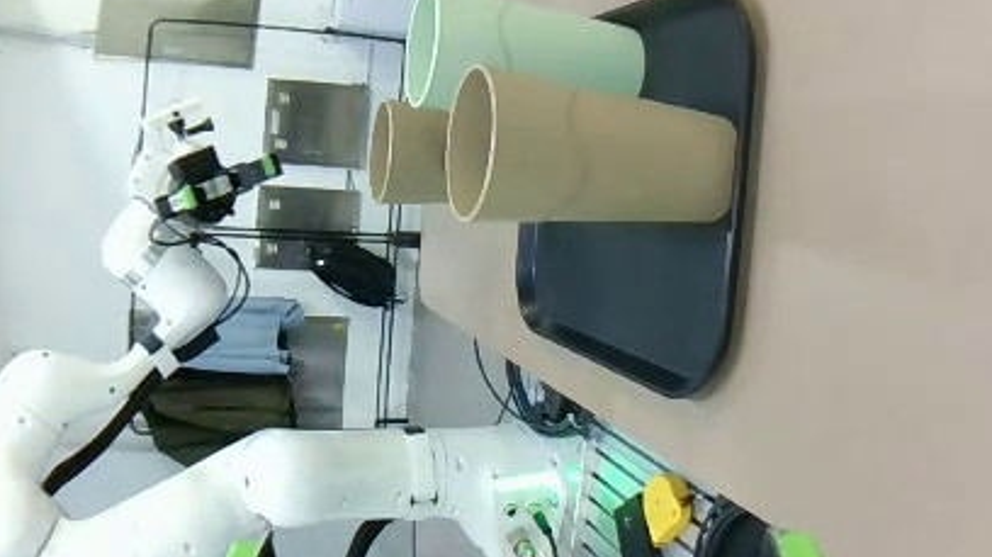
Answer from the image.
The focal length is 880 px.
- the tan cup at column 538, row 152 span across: 0.069 m
